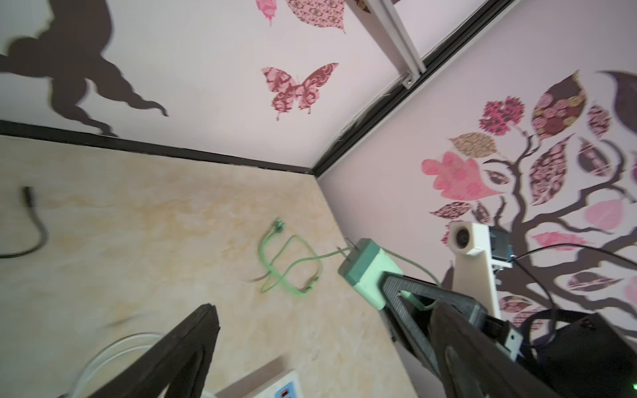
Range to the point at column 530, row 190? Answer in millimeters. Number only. 486
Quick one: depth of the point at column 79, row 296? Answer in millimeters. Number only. 249
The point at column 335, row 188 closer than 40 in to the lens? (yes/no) Yes
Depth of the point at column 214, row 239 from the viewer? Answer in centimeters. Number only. 39.5
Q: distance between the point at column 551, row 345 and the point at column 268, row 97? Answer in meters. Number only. 0.542
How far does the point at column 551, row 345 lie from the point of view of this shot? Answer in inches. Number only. 7.7
